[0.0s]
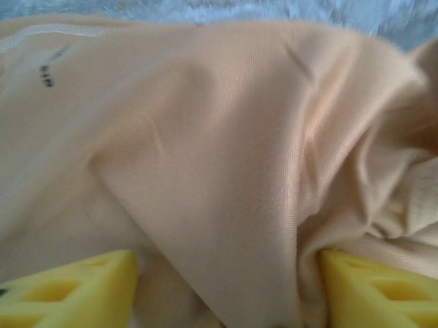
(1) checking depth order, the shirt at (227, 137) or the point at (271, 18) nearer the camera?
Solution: shirt at (227, 137)
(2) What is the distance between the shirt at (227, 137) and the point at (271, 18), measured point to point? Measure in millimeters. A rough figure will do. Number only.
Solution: 155
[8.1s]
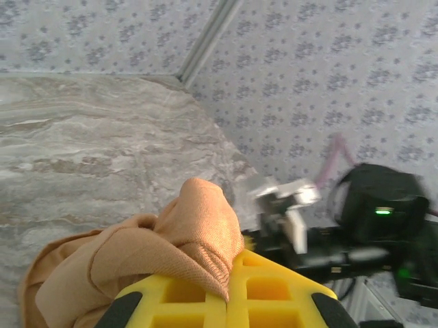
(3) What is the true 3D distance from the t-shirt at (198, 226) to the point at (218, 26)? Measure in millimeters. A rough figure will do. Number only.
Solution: 793
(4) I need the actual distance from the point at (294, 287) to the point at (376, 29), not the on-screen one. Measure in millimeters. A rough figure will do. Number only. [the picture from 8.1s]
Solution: 681
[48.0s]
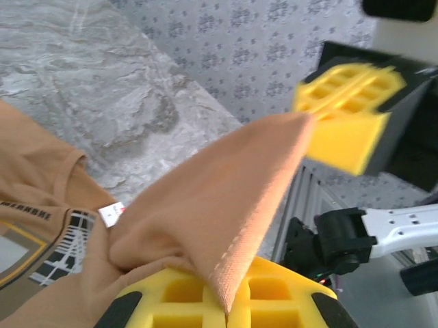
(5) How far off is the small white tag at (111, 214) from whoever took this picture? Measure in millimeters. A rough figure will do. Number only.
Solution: 329
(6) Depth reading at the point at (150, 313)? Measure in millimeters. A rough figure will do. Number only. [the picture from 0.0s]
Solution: 93
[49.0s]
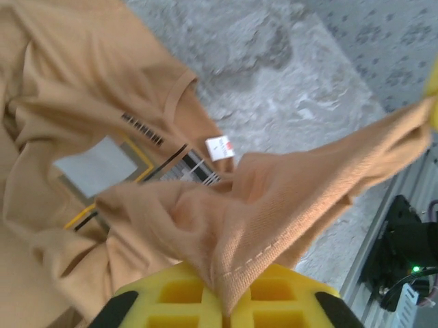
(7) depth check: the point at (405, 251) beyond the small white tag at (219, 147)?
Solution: Yep.
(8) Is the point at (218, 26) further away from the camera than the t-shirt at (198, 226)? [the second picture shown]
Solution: Yep.
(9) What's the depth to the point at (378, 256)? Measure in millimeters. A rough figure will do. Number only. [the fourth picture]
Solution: 390
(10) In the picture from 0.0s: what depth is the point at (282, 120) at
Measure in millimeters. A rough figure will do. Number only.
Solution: 77
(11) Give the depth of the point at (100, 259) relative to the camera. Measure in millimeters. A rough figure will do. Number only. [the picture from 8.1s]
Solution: 86
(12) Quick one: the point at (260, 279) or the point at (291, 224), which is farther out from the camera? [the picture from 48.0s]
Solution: point at (291, 224)
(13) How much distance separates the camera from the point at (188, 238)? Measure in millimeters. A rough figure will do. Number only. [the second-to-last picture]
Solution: 77
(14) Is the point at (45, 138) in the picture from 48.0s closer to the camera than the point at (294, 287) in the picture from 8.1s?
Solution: Nope.
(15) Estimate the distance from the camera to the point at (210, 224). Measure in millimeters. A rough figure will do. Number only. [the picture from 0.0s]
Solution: 83
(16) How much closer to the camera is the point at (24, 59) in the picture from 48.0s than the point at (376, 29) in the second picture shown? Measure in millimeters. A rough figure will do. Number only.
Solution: 180
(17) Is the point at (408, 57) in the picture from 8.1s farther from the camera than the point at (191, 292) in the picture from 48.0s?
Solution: Yep.
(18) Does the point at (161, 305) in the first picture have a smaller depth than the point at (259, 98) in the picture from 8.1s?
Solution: Yep.
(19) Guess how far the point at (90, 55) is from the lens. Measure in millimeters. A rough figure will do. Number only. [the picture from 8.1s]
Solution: 587
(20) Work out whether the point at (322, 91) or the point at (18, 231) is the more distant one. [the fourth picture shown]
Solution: point at (322, 91)
